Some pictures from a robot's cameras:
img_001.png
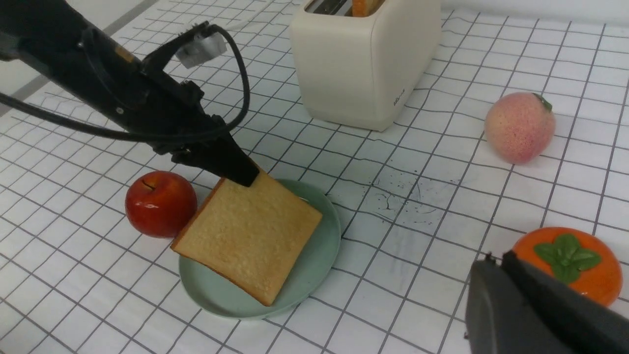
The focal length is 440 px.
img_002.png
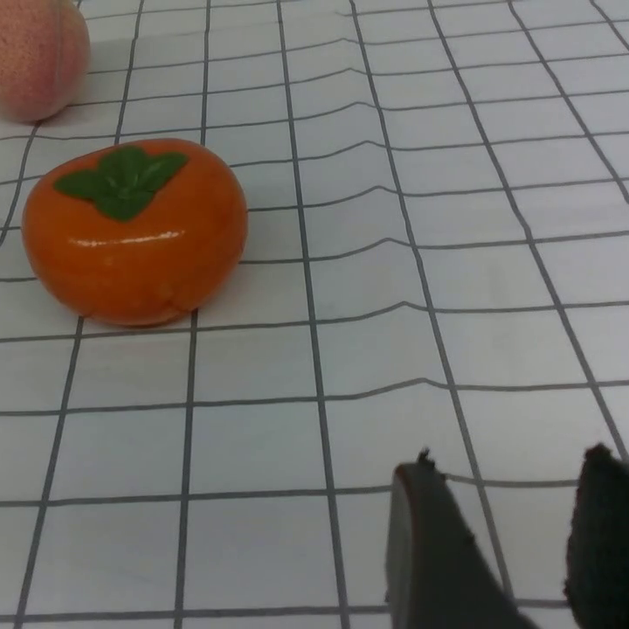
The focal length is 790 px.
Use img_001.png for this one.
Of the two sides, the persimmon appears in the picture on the right.
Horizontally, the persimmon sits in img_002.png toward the left.
